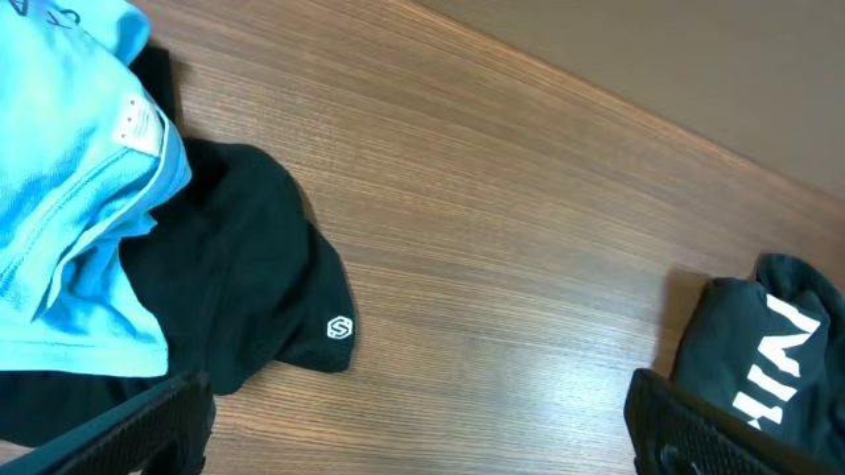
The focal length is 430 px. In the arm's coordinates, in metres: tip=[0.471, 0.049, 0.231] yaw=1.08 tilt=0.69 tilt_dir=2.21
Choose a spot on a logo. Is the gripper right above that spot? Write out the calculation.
Logo: pixel (338, 331)
Spot straight below the gripper: (316, 331)
Gap right in the picture ≈ 0.016 m
Gap up in the picture ≈ 0.000 m
Picture right, in the arm's axes = (cos(yaw), sin(yaw)) = (cos(1.08), sin(1.08)) = (0.471, 0.882)
Picture up, in the arm's axes = (-sin(yaw), cos(yaw)) = (-0.882, 0.471)
Move = gap right · picture right + gap up · picture up = 0.016 · (0.471, 0.882) + 0.000 · (-0.882, 0.471) = (0.008, 0.014) m
New position = tip + move = (0.471, 0.049) + (0.008, 0.014) = (0.479, 0.063) m
Distance to move = √(0.008² + 0.014²) = 0.016 m
Lined up (within 0.02 m)? 0.016 < 0.02, so yes
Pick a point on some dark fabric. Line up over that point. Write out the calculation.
Dark fabric: pixel (235, 275)
Spot straight below the gripper: (316, 331)
Gap right in the picture ≈ -0.054 m
Gap up in the picture ≈ 0.038 m
Picture right, in the arm's axes = (cos(yaw), sin(yaw)) = (cos(1.08), sin(1.08)) = (0.471, 0.882)
Picture up, in the arm's axes = (-sin(yaw), cos(yaw)) = (-0.882, 0.471)
Move = gap right · picture right + gap up · picture up = -0.054 · (0.471, 0.882) + 0.038 · (-0.882, 0.471) = (-0.059, -0.030) m
New position = tip + move = (0.471, 0.049) + (-0.059, -0.030) = (0.412, 0.019) m
Distance to move = √((-0.059)² + (-0.030)²) = 0.066 m
Lined up before moving (within 0.02 m)? 0.066 ≥ 0.02, so no
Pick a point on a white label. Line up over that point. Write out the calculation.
White label: pixel (139, 129)
Spot straight below the gripper: (316, 331)
Gap right in the picture ≈ -0.102 m
Gap up in the picture ≈ 0.109 m
Picture right, in the arm's axes = (cos(yaw), sin(yaw)) = (cos(1.08), sin(1.08)) = (0.471, 0.882)
Picture up, in the arm's axes = (-sin(yaw), cos(yaw)) = (-0.882, 0.471)
Move = gap right · picture right + gap up · picture up = -0.102 · (0.471, 0.882) + 0.109 · (-0.882, 0.471) = (-0.144, -0.039) m
New position = tip + move = (0.471, 0.049) + (-0.144, -0.039) = (0.327, 0.010) m
Distance to move = √((-0.144)² + (-0.039)²) = 0.149 m
Lined up before moving (within 0.02 m)? 0.149 ≥ 0.02, so no
